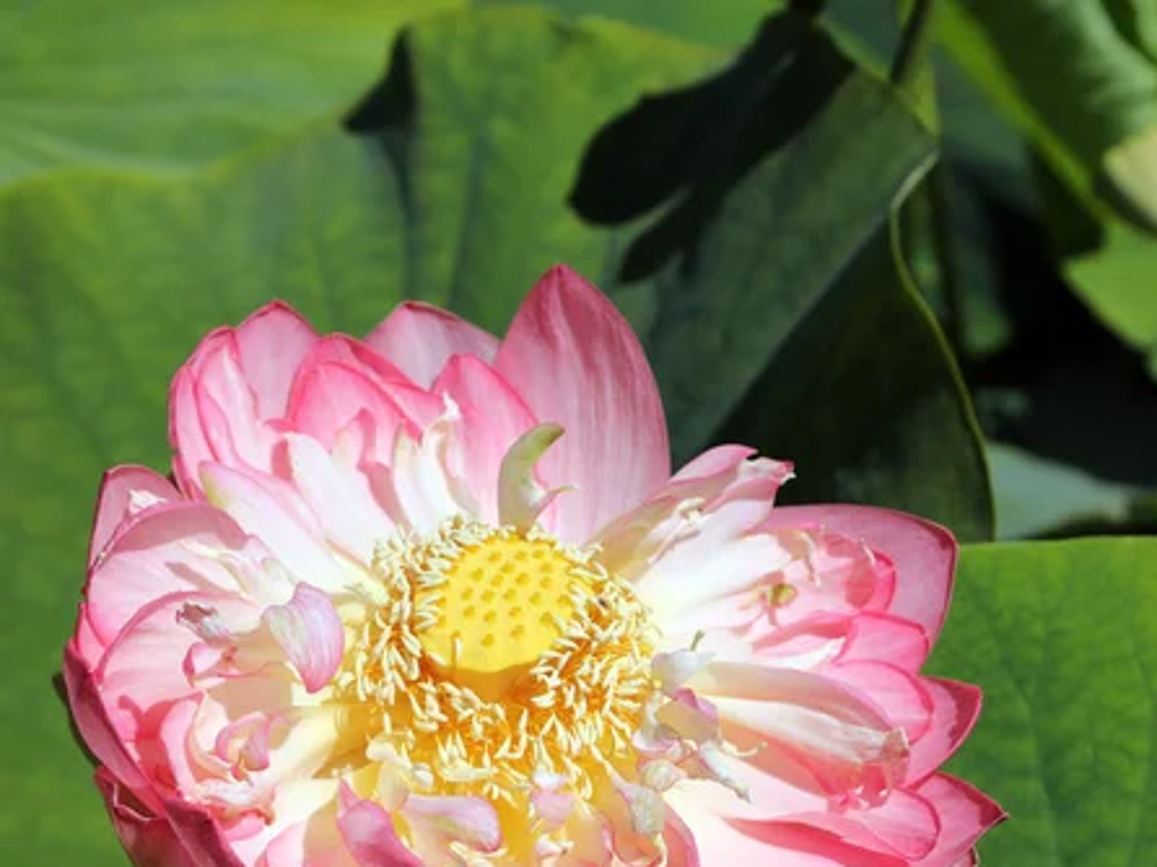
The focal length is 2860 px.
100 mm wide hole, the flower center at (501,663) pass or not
yes
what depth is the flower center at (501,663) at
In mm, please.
595 mm
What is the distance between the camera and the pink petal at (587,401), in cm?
61.9 cm
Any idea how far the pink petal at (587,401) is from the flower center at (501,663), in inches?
2.5 in
